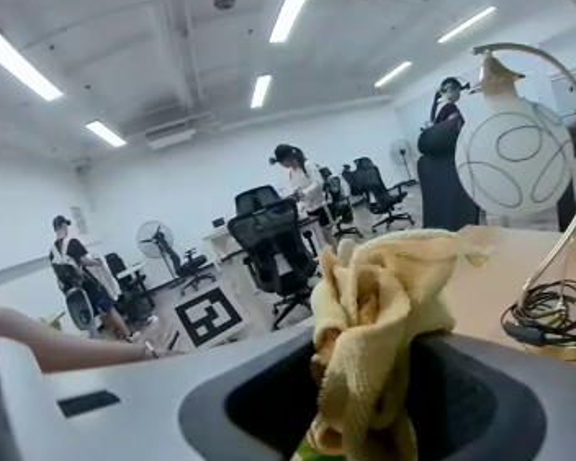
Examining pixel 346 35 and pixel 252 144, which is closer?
pixel 346 35

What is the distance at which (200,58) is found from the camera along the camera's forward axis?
348.4 centimetres

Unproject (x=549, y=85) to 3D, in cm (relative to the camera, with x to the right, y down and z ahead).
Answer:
(430.4, -250.5, 222.2)

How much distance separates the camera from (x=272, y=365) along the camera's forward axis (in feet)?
0.286

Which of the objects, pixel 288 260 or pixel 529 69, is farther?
pixel 529 69

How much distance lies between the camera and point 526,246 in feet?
1.348

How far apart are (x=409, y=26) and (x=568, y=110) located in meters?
3.505

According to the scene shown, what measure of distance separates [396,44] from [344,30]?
156.0 cm

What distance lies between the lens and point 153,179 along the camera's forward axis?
501.1 centimetres

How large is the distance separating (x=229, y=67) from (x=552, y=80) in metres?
5.856

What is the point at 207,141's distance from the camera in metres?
5.095

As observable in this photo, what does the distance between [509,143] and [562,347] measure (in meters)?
0.291

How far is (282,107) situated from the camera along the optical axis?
518.2 cm

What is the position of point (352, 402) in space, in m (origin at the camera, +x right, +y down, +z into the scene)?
(0.020, 0.064, 0.080)

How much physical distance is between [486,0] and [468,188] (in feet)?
18.243

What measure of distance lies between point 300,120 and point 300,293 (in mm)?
4372

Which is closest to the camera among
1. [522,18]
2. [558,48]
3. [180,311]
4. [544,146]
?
[544,146]

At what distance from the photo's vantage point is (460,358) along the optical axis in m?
0.067

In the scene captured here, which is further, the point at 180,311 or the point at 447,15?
the point at 447,15

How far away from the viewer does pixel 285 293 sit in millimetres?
1888

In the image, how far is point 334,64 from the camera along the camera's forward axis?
4.572 m

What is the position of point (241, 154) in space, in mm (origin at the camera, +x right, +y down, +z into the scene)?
(-1024, -1571, 5222)

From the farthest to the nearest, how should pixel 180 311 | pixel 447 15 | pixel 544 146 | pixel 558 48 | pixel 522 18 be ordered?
pixel 447 15 > pixel 522 18 > pixel 558 48 > pixel 180 311 > pixel 544 146
